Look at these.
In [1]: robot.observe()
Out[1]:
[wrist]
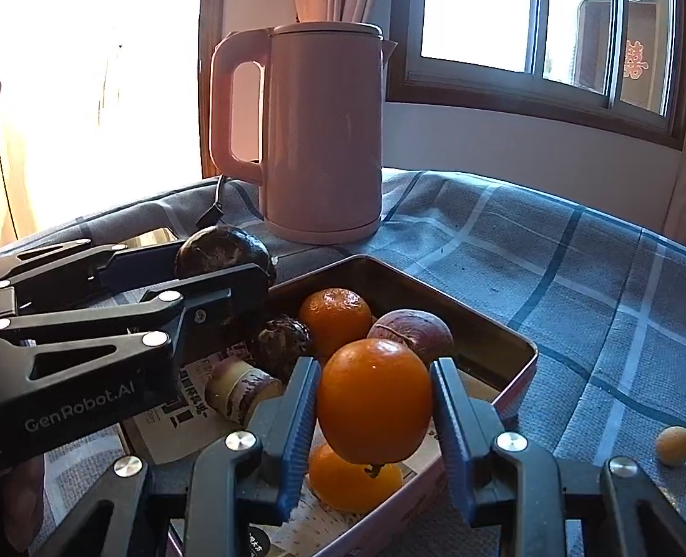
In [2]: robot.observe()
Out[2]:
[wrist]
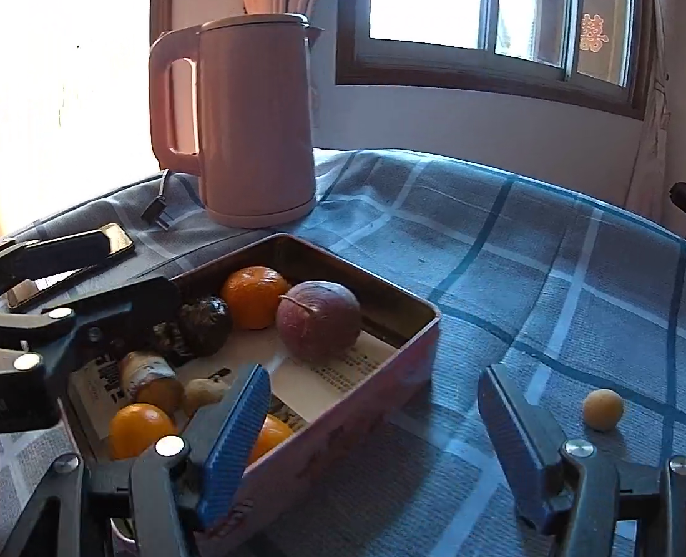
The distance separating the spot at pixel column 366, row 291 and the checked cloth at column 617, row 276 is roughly 24.3 centimeters.
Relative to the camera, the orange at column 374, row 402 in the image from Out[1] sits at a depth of 10.1 centimeters.
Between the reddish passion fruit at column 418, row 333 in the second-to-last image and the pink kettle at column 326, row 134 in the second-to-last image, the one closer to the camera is the reddish passion fruit.
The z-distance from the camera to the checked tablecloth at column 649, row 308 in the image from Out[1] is 27.2 centimeters.
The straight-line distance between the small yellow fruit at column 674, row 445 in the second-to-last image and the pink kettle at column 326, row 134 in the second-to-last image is 38.9 centimeters.
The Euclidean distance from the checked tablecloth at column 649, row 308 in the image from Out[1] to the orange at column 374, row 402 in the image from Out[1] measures 32.4 centimeters.
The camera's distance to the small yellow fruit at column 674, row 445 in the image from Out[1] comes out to 14.7 centimeters.
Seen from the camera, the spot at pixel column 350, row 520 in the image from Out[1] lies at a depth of 15.2 centimeters.
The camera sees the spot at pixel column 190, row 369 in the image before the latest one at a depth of 22.4 centimeters.
